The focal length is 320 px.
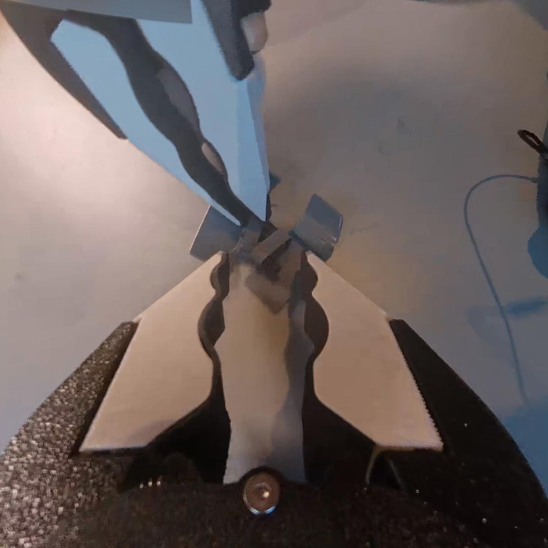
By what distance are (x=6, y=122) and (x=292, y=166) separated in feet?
0.630

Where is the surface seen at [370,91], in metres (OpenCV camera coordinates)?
(0.059, -0.110, 0.203)

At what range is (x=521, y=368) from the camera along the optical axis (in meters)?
0.148

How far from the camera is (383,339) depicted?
8.8 cm

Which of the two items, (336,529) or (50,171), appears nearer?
(336,529)

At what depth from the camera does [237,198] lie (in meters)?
0.149

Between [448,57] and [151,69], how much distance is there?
180 millimetres

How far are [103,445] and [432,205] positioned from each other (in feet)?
0.591

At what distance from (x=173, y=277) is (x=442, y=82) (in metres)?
0.197

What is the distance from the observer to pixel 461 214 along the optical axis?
0.174 metres

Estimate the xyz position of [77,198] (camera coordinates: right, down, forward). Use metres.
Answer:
(-0.118, -0.044, 0.194)

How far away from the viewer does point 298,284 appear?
0.552ft

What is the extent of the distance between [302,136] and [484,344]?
0.489ft

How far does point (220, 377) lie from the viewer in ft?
0.250

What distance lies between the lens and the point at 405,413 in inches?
2.68

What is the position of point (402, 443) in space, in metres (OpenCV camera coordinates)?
(0.025, 0.034, 0.062)

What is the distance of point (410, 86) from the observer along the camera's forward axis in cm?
20.2

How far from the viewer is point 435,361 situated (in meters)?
0.081

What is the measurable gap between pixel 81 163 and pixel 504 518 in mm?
242
